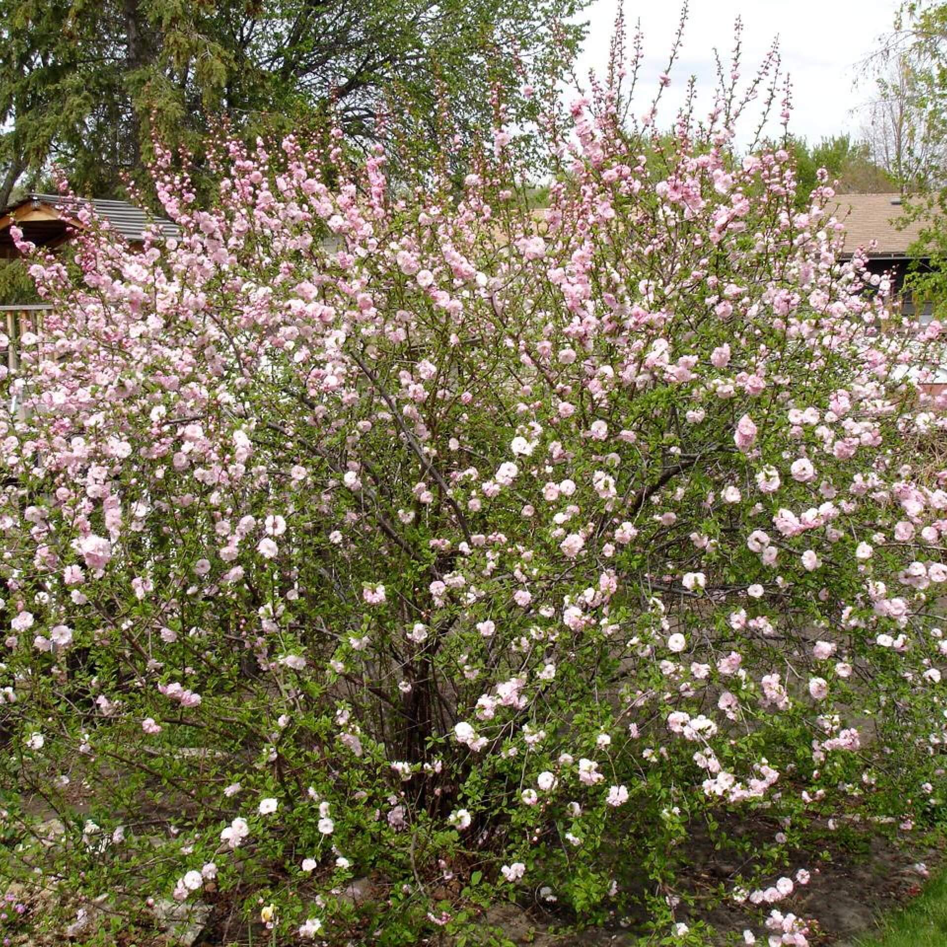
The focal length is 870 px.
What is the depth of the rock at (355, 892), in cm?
357.0
